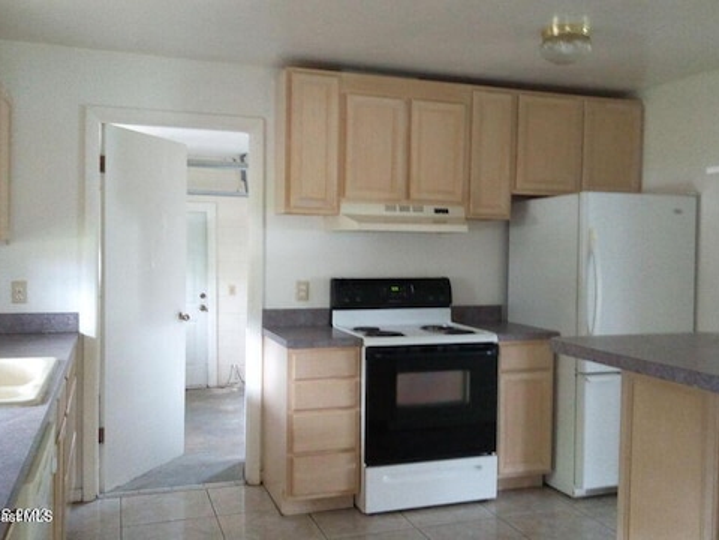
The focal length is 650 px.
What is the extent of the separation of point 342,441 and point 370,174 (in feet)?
4.67

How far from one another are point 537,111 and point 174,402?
2805 mm

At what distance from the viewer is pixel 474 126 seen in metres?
3.74

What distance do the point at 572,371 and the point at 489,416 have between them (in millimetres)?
536

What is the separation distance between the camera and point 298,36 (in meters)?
3.12

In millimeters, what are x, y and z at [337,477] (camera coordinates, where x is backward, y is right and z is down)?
(-3255, -109, 1043)

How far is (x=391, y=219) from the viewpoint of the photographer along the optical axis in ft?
11.7

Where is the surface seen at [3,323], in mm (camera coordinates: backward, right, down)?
(-3261, -1783, 266)

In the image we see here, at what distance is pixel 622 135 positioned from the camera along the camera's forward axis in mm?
3993

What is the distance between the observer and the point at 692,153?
3.70m

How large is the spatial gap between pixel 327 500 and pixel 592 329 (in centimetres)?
165

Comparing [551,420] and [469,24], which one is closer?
[469,24]

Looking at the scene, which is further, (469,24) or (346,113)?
(346,113)

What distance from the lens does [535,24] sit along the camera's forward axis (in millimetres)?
2922

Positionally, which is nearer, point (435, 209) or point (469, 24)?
point (469, 24)

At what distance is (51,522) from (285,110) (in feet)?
7.44

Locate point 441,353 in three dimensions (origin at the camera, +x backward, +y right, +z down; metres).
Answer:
(-3.31, 0.42, 0.43)

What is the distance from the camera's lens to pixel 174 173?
12.8 feet

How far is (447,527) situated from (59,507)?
1789mm

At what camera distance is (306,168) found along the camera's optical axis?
3.45 metres

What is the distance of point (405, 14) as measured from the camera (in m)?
2.81
